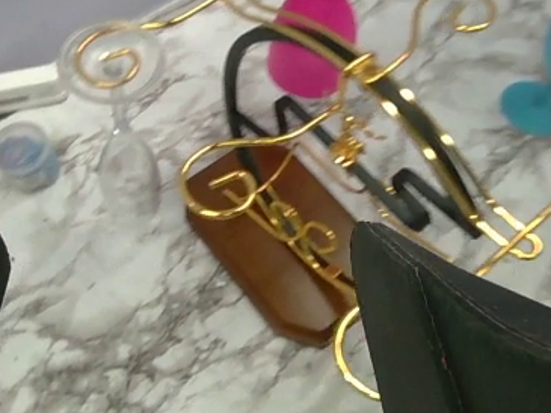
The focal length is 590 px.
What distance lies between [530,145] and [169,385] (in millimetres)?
467

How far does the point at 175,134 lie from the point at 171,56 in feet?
0.37

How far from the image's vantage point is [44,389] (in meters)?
0.53

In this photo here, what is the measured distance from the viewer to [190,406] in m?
0.54

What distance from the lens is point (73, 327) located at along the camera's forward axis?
0.55m

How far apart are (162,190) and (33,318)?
182mm

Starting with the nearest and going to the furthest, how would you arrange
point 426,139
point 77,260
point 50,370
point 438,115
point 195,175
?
1. point 426,139
2. point 50,370
3. point 77,260
4. point 195,175
5. point 438,115

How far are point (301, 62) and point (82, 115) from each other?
27.3 centimetres

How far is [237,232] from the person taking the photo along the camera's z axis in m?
0.59

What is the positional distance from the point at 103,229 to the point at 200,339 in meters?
0.15

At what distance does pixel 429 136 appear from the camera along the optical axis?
342 mm

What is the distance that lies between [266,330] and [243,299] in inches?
1.45

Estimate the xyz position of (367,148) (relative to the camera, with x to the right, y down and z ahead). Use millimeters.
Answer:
(100, -65, 668)

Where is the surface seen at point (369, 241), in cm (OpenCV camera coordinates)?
(2.1, 0.8, 14.1)

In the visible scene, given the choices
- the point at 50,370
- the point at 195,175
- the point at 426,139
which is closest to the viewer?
the point at 426,139

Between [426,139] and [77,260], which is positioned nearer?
[426,139]

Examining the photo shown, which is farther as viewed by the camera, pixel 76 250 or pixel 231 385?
pixel 76 250

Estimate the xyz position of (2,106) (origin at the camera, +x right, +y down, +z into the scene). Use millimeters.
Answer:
(-312, -114, 639)

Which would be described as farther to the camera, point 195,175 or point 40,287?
point 195,175

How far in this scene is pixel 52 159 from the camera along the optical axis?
0.59 meters

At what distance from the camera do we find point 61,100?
65.8 cm

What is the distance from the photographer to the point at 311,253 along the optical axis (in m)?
0.58

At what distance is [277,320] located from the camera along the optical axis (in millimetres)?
563
